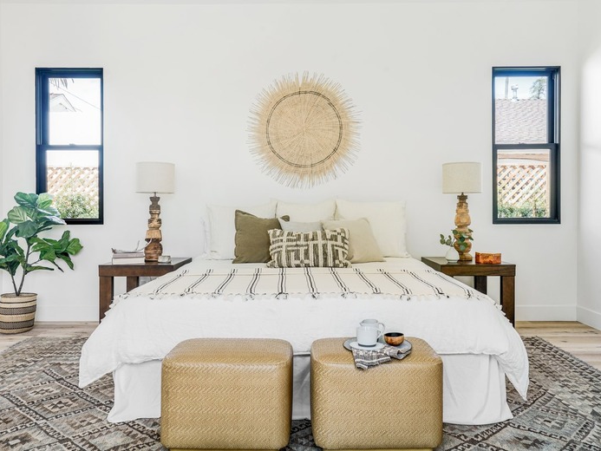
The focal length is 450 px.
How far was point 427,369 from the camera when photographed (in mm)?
1740

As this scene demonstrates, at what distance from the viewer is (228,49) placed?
13.7 ft

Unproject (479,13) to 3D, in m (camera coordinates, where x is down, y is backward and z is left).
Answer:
(-1.97, -4.16, -1.66)

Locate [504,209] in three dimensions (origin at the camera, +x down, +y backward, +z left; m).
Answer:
(-0.15, -4.26, -1.94)

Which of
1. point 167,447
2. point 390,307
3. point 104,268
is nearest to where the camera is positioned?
point 167,447

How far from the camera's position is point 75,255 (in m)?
4.21

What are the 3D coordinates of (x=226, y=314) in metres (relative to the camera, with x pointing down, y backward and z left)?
(0.42, -2.10, 0.35)

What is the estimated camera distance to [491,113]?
417cm

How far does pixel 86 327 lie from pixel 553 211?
442 cm

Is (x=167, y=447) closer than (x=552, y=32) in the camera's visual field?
Yes

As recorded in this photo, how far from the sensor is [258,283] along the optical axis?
2.38 meters

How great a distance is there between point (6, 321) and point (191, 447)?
2.80 meters

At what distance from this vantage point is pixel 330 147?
4.19 m

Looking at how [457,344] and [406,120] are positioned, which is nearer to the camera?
[457,344]

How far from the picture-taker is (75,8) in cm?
418

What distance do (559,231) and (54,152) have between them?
484cm

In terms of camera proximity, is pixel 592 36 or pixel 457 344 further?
pixel 592 36

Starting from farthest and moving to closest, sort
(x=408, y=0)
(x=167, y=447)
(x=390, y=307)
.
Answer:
(x=408, y=0) > (x=390, y=307) > (x=167, y=447)

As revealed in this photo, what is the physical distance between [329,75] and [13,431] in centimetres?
355

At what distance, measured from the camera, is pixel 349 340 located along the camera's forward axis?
1956 mm

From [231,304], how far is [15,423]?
1156 mm

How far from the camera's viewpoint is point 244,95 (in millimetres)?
4197

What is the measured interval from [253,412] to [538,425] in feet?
4.40
